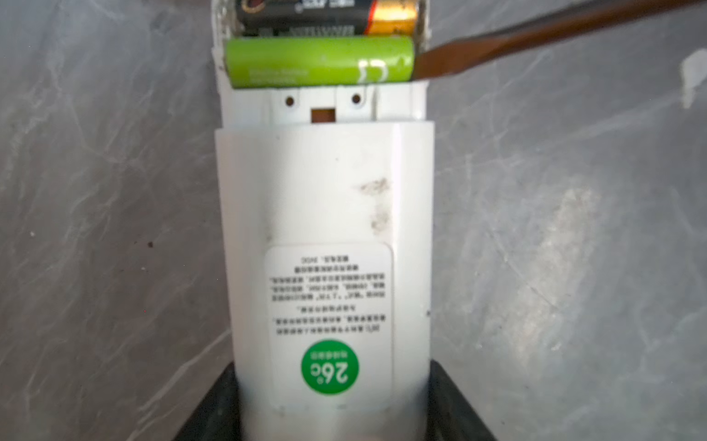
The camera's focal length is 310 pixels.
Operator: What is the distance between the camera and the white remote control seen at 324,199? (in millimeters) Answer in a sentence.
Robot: In this image, the depth of the white remote control seen at 324,199 is roughly 73 millimeters.
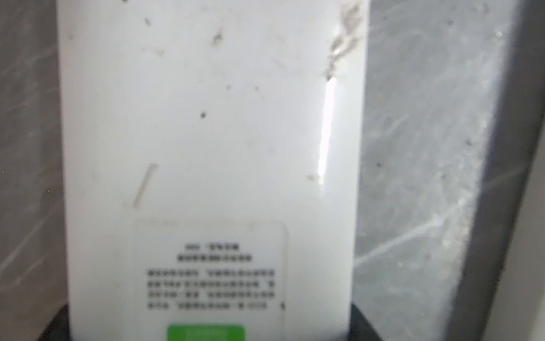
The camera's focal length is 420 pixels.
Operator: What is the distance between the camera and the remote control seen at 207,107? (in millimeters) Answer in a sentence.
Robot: In this image, the depth of the remote control seen at 207,107 is roughly 74 millimeters.
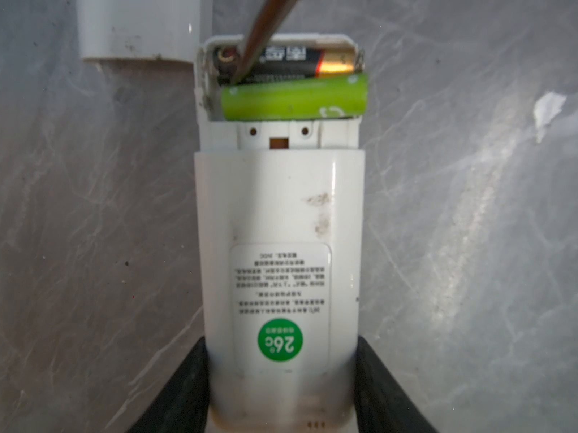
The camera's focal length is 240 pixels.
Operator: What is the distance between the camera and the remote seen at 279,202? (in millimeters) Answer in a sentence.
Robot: In this image, the depth of the remote seen at 279,202 is roughly 74 millimeters.
